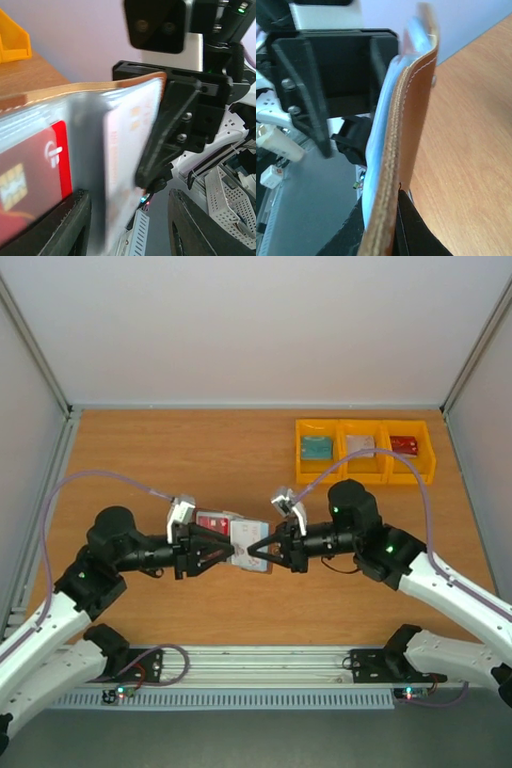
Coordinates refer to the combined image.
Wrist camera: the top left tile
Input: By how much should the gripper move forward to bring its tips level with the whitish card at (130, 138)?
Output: ~0.8 inches
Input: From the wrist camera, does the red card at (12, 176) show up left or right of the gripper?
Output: left
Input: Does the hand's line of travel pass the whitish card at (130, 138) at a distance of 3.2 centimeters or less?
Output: yes
